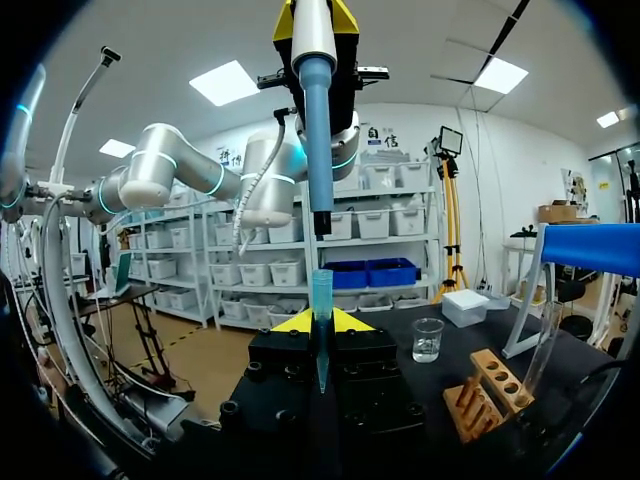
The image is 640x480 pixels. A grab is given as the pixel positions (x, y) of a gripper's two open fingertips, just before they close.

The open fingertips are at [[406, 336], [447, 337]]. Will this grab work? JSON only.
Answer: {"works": true}

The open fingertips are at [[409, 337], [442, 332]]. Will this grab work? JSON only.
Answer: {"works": true}

